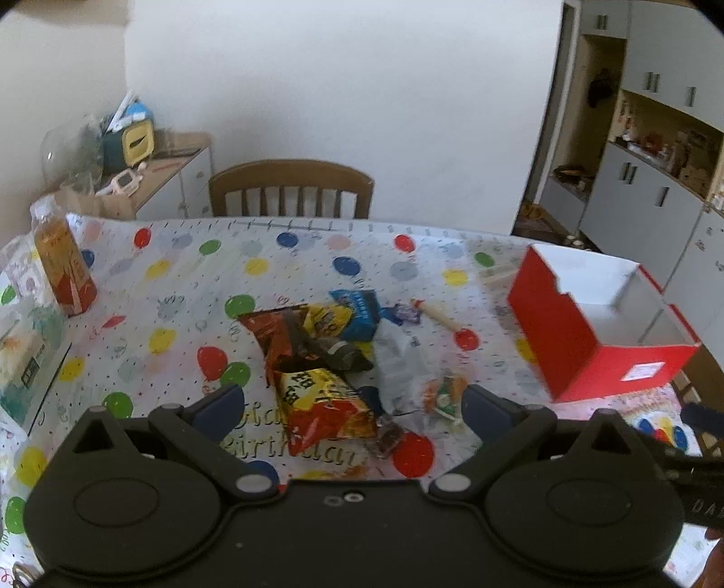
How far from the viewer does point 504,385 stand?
0.365 metres

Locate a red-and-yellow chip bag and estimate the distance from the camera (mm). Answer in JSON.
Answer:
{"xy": [324, 407], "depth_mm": 262}

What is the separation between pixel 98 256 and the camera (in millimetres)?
480

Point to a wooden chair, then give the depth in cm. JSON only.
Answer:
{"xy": [292, 175], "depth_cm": 83.1}

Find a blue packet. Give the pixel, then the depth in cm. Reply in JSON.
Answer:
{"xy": [358, 310], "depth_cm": 39.9}

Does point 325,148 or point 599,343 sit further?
point 325,148

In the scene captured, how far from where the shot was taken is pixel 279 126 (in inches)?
40.91

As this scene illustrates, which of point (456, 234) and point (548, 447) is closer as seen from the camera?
point (548, 447)

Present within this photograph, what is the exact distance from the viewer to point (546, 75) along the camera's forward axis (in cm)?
89.9

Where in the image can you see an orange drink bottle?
[64, 276]

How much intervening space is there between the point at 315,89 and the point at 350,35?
0.232m

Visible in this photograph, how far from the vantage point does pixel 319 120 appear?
1038 mm

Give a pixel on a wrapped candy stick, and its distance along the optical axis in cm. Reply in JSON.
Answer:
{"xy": [437, 312], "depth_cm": 44.7}

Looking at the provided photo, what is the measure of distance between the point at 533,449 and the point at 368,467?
24.0cm

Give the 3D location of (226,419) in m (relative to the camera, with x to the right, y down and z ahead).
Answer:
(-0.049, 0.043, 0.118)

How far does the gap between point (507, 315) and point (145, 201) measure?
30.36 inches

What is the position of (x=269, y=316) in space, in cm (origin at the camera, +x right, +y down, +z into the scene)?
(-9.2, 0.9, 35.1)

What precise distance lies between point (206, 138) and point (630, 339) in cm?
133.7

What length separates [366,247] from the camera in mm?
566

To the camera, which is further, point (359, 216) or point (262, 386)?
point (359, 216)

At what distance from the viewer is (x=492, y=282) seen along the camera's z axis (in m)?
0.523

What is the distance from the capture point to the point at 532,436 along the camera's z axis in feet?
0.245
